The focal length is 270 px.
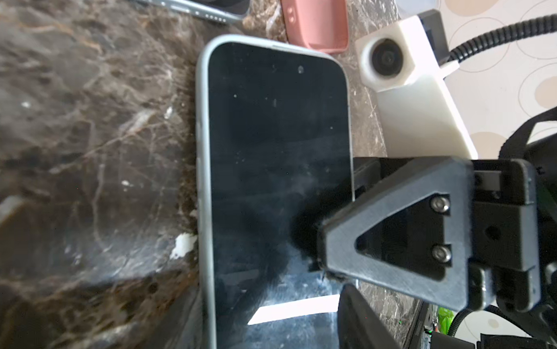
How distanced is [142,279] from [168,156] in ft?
0.121

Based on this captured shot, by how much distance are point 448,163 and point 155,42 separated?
135 millimetres

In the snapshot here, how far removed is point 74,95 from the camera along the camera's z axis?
68 mm

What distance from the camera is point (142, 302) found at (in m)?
0.086

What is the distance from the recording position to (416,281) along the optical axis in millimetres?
127

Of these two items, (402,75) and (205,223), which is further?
(402,75)

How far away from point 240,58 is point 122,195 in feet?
0.202

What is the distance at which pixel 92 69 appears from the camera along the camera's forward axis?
0.072m

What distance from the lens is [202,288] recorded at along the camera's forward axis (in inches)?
3.79

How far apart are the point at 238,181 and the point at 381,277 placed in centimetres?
7.2

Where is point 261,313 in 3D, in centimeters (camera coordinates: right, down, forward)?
(-0.7, 4.9, 10.8)

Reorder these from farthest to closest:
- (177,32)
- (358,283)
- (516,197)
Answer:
(358,283) → (516,197) → (177,32)

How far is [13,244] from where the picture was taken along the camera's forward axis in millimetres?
61

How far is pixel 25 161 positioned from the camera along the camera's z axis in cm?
6.1

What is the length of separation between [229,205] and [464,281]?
0.116 m

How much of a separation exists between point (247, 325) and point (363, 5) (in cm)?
27.3

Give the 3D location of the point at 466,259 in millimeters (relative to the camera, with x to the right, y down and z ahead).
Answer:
(90, 37, 138)

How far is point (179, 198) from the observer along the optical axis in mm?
96

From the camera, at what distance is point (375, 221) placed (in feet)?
0.390

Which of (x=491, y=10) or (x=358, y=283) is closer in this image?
(x=358, y=283)

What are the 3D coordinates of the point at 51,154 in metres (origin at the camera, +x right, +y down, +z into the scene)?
(-0.057, -0.005, 0.065)

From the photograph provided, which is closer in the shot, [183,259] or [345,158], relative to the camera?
[183,259]

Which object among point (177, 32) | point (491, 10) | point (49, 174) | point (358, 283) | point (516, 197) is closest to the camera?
point (49, 174)
